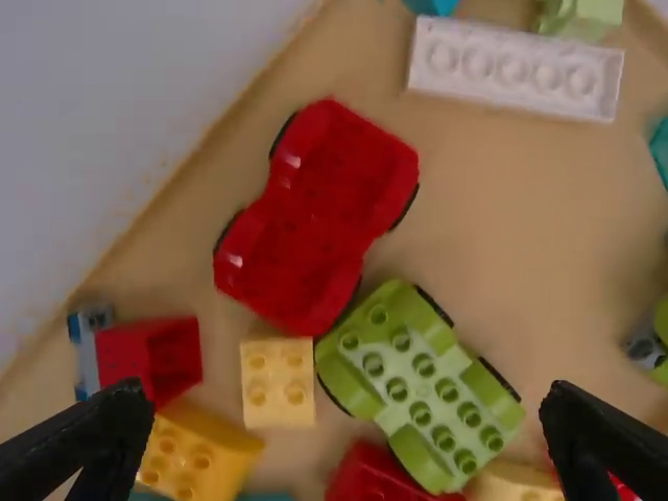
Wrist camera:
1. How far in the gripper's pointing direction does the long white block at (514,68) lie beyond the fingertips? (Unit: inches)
5.1 inches
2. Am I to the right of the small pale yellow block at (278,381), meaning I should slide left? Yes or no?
yes
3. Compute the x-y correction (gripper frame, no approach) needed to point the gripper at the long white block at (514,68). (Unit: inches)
3.0 inches to the right, then 2.7 inches up
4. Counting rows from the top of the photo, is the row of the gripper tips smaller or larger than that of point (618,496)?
smaller
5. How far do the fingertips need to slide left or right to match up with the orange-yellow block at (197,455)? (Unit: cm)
6.7 centimeters to the left
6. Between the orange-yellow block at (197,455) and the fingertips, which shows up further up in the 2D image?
the fingertips
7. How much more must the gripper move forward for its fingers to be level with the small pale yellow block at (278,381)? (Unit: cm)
7.1 centimeters
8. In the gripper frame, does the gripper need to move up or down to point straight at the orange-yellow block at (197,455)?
down
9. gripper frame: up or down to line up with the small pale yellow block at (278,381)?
down
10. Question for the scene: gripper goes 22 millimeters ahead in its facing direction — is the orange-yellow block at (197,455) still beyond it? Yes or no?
yes
